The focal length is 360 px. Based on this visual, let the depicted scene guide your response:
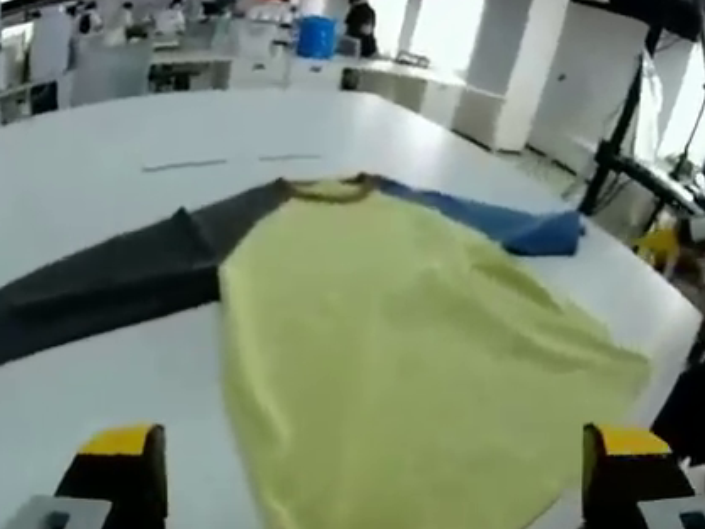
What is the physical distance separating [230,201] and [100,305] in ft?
0.654

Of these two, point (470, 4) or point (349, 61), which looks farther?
point (470, 4)

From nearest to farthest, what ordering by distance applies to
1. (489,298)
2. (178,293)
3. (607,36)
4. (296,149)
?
1. (178,293)
2. (489,298)
3. (296,149)
4. (607,36)

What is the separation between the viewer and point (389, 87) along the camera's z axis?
3191mm

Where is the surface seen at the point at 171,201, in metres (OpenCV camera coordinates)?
(-0.213, -0.075, 0.380)

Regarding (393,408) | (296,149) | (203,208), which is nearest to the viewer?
(393,408)

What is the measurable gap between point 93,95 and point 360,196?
1.725 m

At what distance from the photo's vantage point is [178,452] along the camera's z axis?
168mm

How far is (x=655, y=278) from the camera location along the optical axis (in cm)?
46.0

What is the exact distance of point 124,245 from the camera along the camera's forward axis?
0.977ft

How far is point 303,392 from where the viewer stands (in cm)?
21.7

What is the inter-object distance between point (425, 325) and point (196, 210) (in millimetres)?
272

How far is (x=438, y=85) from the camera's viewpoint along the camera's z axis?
2.846m

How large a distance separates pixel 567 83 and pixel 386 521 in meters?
5.388

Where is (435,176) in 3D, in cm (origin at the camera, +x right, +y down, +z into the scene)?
(13.8, -14.9, 58.2)

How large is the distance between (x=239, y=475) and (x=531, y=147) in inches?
214.84

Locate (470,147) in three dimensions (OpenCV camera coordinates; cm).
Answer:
(28.0, -28.2, 79.7)

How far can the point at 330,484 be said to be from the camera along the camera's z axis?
6.70 inches

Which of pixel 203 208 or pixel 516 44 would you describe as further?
pixel 516 44

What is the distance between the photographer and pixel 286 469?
0.572 ft

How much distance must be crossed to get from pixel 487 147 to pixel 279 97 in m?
3.780

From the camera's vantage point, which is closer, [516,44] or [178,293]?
[178,293]

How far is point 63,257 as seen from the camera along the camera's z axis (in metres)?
0.270
